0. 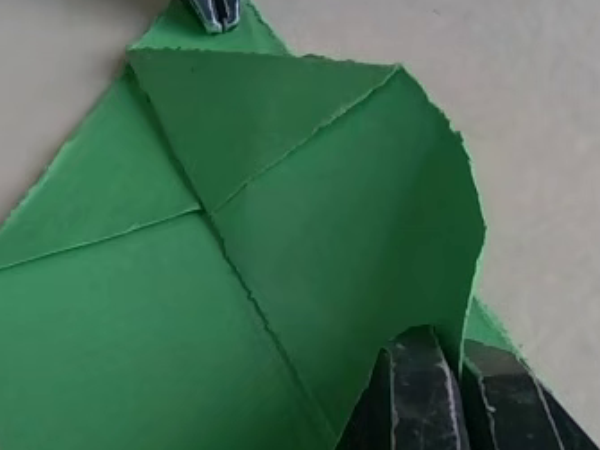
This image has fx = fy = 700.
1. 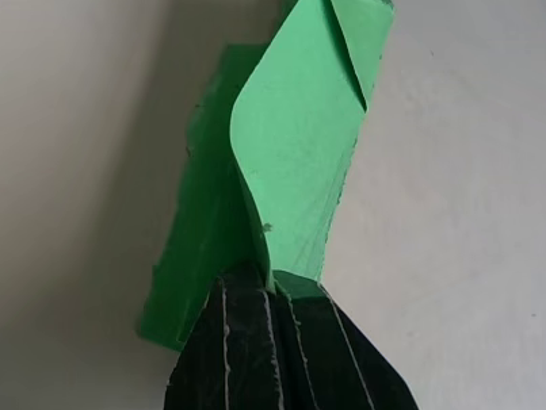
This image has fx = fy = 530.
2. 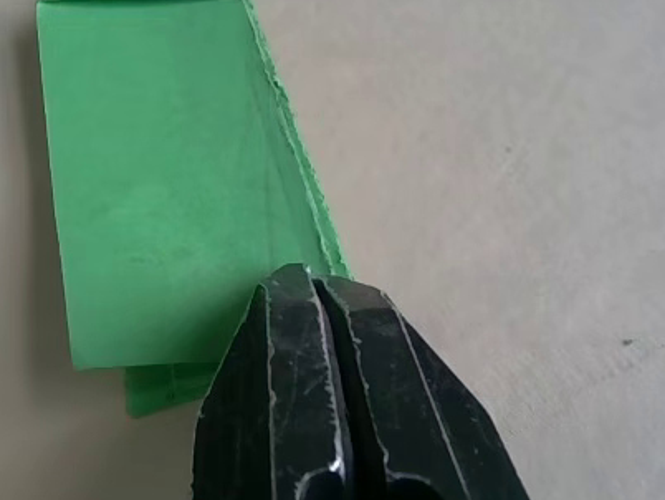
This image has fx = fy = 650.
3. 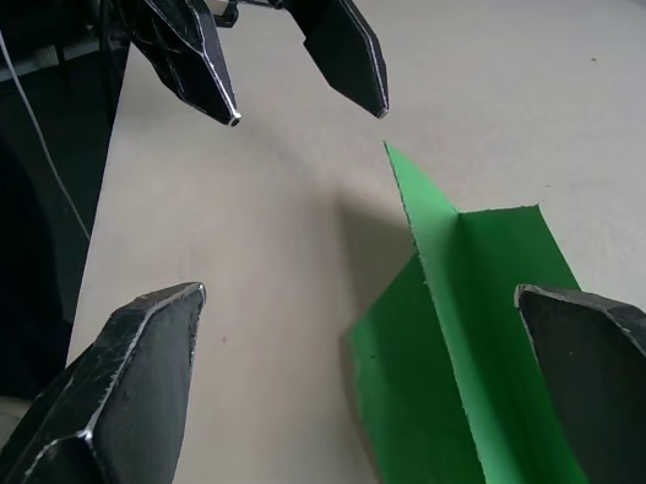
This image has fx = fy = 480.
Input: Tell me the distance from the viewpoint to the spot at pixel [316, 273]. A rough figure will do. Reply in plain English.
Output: Measured from the camera, the spot at pixel [316, 273] is 19 centimeters away.
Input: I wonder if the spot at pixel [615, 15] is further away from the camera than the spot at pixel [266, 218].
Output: yes
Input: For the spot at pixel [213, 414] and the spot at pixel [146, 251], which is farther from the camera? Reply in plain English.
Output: Looking at the spot at pixel [213, 414] and the spot at pixel [146, 251], the one further back is the spot at pixel [146, 251].
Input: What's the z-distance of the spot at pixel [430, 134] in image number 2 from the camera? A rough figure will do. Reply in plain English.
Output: The distance from the camera to the spot at pixel [430, 134] in image number 2 is 12 centimeters.
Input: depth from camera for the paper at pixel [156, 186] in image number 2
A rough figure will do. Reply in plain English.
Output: Measured from the camera, the paper at pixel [156, 186] in image number 2 is 11 centimeters away.
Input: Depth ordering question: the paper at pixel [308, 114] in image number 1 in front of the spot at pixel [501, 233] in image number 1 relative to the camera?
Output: yes
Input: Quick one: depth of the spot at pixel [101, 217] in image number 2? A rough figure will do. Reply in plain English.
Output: The camera depth at the spot at pixel [101, 217] in image number 2 is 11 centimeters.
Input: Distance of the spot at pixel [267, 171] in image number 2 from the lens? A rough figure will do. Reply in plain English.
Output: The distance from the camera to the spot at pixel [267, 171] in image number 2 is 12 centimeters.
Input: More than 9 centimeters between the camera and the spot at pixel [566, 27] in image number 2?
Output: yes
